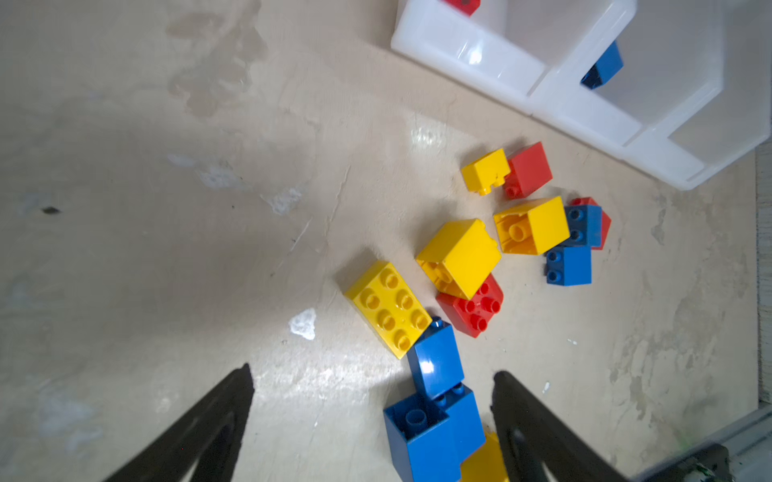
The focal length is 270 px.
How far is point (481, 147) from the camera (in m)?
0.218
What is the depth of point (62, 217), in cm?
12.3
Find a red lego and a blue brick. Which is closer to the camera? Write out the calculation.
Red lego: pixel (529, 176), depth: about 21.7 cm
Blue brick: pixel (432, 355), depth: about 18.0 cm
Comparison: 18.0 < 21.7
Answer: blue brick
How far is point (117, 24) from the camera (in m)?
0.132
